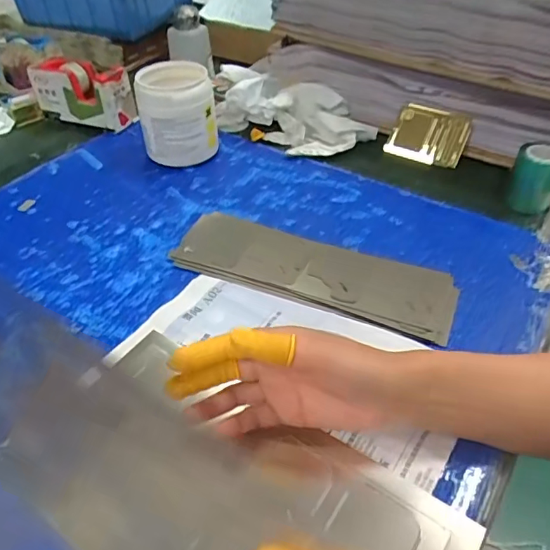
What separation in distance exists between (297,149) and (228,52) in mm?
368

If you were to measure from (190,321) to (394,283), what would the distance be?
0.198 metres

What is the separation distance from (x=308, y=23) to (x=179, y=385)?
536 mm

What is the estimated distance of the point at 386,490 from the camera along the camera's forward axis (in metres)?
0.340

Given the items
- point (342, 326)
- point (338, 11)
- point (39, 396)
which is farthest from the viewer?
point (338, 11)

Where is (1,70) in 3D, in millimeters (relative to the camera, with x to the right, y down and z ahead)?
(-435, -326, 790)

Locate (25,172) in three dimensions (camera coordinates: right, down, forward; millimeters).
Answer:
(-326, -133, 647)

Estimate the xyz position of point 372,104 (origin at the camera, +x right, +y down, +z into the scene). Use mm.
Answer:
(134, -234, 685)

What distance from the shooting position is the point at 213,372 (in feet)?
1.166

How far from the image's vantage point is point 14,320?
0.452 meters

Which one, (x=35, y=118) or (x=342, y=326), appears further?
(x=35, y=118)

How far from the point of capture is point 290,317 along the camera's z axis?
0.459 metres

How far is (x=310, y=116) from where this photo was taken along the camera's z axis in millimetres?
680

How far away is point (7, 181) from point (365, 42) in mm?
495

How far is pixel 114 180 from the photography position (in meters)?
0.624

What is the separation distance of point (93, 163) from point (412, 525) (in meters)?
0.555

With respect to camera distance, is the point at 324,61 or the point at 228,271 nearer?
the point at 228,271

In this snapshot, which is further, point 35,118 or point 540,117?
point 35,118

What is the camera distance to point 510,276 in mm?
494

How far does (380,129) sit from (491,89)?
0.154 meters

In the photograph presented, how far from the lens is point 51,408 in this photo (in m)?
0.392

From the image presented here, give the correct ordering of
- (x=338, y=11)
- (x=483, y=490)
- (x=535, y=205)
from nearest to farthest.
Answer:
(x=483, y=490)
(x=535, y=205)
(x=338, y=11)

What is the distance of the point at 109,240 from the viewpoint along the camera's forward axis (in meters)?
0.543
